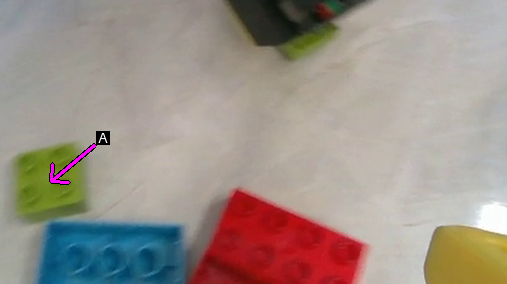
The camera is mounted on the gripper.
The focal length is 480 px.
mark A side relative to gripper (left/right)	left
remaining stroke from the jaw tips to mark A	11.6 centimetres
